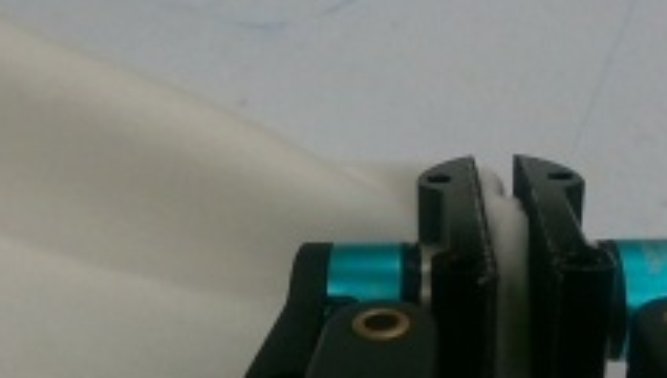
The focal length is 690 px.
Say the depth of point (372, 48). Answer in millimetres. 186 millimetres
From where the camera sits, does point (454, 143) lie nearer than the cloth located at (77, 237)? No
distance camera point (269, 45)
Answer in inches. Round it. 7 inches
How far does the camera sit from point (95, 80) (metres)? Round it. 0.15 metres
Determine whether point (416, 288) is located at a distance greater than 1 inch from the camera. Yes
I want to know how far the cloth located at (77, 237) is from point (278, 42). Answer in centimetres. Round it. 8 centimetres
